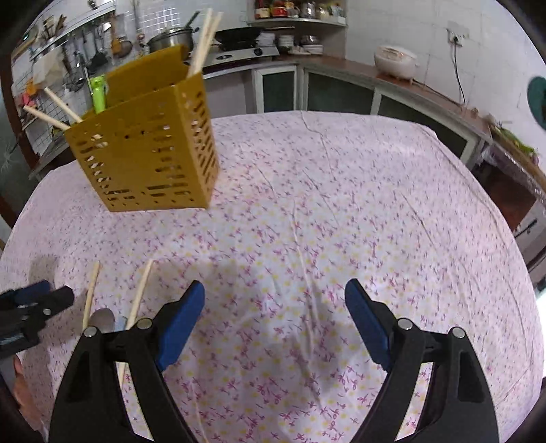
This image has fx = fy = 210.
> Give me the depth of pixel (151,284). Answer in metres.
Depth: 0.159 metres.
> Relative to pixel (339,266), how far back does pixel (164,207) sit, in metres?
0.047 metres.
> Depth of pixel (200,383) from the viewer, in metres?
I'd say 0.110 metres.
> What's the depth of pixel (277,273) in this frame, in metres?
I'd estimate 0.168 metres.
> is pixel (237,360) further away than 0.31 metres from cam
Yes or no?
No
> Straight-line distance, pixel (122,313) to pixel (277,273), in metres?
I'd say 0.146 metres.
